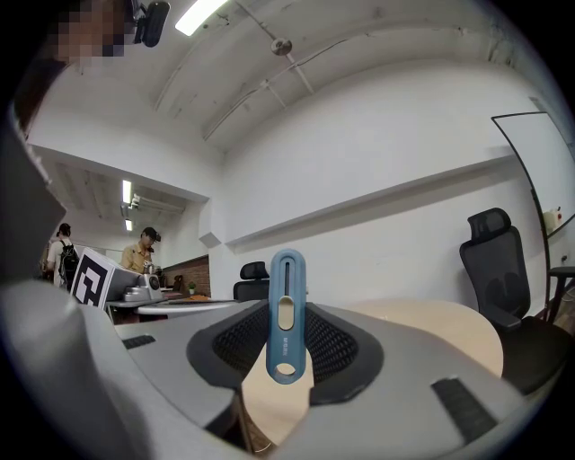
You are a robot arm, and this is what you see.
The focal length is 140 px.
How much distance separates the camera from pixel 310,323, in inches? Number only. Answer: 3.5
Give me the depth of pixel 288,190. [inches] Number only. Answer: 46.8
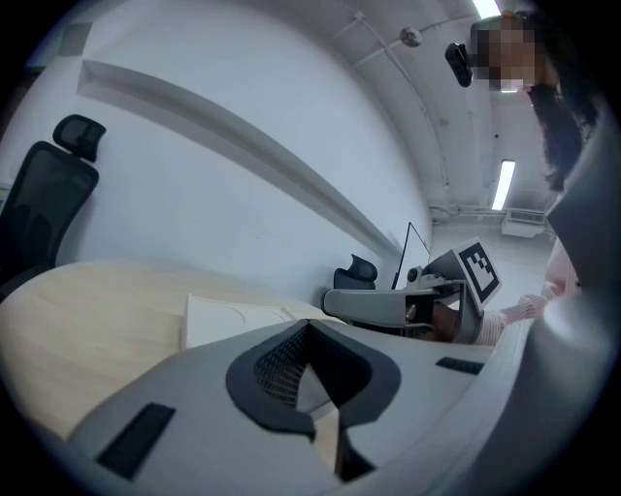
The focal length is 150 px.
How much distance separates the camera from pixel 342,139, in inches? Number only. Answer: 36.0
Give me the depth of pixel 355,194. [inches] Number only. Answer: 40.9
